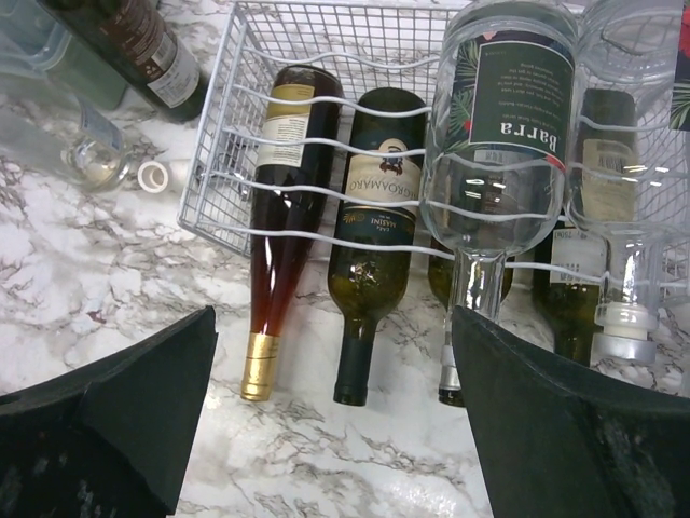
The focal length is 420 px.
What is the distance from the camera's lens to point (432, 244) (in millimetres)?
376

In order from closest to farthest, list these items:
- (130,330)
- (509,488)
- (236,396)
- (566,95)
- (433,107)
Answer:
(509,488)
(566,95)
(433,107)
(236,396)
(130,330)

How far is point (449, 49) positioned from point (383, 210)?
0.136m

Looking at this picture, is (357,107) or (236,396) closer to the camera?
(357,107)

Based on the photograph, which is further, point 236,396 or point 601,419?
point 236,396

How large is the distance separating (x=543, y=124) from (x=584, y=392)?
0.219m

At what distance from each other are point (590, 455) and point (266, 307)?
353 millimetres

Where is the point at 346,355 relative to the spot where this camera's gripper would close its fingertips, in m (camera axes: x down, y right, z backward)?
(0.063, 0.004, -0.225)

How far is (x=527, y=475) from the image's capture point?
0.086 metres

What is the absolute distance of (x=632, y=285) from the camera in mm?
255

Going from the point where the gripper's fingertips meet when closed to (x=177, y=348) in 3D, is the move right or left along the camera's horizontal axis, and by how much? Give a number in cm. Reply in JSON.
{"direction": "left", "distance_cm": 4.1}

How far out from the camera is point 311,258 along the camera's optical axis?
45.0 cm

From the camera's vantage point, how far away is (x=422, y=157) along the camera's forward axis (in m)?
0.396

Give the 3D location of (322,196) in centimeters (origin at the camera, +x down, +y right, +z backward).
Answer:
(-6.3, -2.5, -41.2)

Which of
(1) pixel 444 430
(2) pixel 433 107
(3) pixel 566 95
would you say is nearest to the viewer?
(3) pixel 566 95

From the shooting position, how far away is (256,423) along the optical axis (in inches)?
16.95

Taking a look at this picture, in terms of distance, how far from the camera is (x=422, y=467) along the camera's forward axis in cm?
39.9

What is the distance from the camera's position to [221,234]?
0.476 metres

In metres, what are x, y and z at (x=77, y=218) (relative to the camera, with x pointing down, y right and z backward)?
(-0.053, -0.331, -0.510)

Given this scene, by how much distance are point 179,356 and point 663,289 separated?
28.2 cm

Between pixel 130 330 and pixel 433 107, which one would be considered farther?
pixel 130 330

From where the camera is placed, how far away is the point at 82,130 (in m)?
0.436

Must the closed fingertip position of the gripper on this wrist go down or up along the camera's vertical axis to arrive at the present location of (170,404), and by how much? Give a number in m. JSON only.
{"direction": "down", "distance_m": 0.018}

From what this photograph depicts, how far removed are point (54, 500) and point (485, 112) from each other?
0.852ft

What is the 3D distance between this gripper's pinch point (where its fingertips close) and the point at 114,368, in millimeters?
73

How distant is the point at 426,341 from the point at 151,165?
1.116 ft

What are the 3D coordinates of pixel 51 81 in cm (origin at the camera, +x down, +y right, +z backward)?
(-18.3, -30.1, -42.3)
